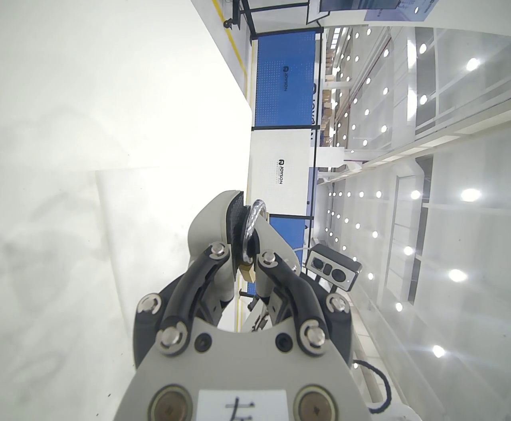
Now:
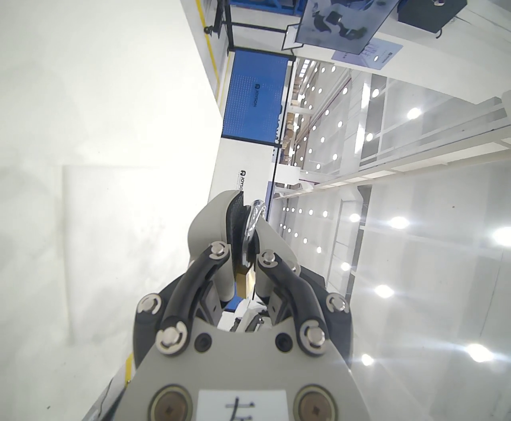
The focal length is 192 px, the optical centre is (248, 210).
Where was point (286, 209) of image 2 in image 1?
[332, 194]
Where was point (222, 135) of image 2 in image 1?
[255, 127]
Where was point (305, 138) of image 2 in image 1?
[346, 114]
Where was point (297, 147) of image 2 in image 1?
[338, 125]
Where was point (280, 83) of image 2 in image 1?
[310, 60]
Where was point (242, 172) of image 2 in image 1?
[281, 161]
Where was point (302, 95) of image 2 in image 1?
[337, 68]
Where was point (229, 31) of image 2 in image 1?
[249, 19]
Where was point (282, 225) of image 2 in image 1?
[330, 212]
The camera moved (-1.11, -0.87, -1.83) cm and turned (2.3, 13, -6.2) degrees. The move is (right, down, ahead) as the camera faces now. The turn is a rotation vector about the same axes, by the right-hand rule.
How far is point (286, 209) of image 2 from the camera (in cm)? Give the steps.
Same point in image 1: (332, 194)
Lens distortion: small
With the camera's turn undone = (332, 194) rotated by (-2.3, -13, 6.2) degrees = (285, 209)
Disparity in x = 285 − 286 = -1 px, too small to triangulate
Depth ≈ 842.9 cm
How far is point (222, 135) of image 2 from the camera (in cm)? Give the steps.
Same point in image 1: (255, 127)
Lens distortion: small
With the camera's turn undone = (255, 127) rotated by (-2.3, -13, 6.2) degrees = (220, 134)
Disparity in x = 220 − 222 = -2 px, too small to triangulate
Depth ≈ 321.9 cm
